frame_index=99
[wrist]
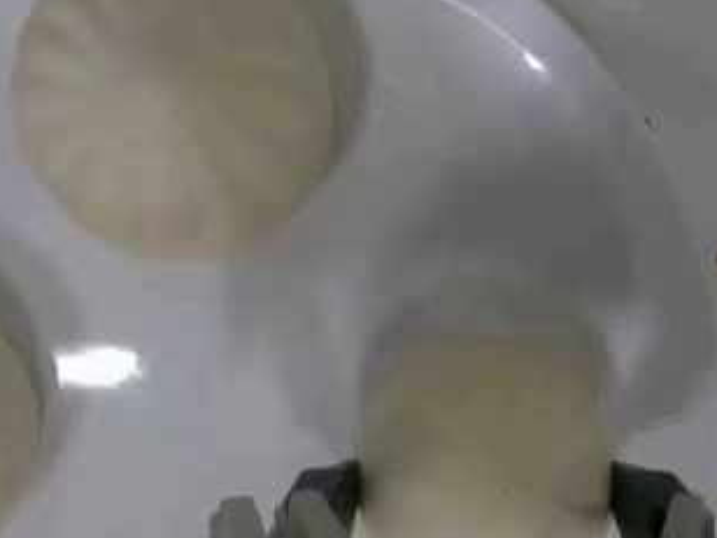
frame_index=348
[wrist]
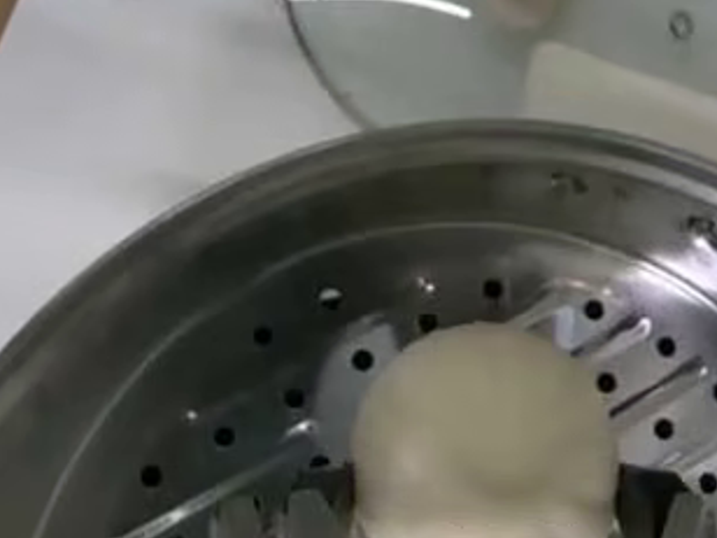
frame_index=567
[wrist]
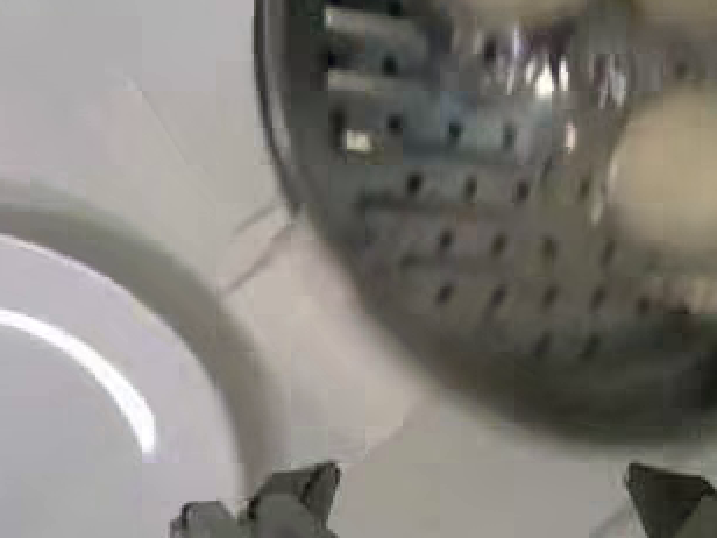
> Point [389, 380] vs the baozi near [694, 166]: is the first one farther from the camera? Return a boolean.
true
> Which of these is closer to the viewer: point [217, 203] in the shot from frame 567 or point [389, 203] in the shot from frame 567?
point [389, 203] in the shot from frame 567
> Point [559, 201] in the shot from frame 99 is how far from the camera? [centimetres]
~22.1 centimeters
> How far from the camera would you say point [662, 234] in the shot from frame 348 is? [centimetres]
~22.3 centimeters
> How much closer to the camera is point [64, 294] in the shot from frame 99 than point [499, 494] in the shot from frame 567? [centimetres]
28.8 centimeters
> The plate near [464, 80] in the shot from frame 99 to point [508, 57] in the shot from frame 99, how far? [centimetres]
~1.4 centimeters
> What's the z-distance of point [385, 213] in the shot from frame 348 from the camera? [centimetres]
~23.7 centimeters
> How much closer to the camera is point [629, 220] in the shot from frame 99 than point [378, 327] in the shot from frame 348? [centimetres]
3.7 centimeters
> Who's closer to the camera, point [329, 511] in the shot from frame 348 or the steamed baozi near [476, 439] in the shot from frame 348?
point [329, 511] in the shot from frame 348
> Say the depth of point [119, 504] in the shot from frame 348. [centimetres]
~24.3 centimeters
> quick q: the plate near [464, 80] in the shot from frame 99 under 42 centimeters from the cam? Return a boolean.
true
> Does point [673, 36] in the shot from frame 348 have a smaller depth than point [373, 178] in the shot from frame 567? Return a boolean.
false
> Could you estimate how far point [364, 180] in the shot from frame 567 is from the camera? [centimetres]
~32.2 centimeters
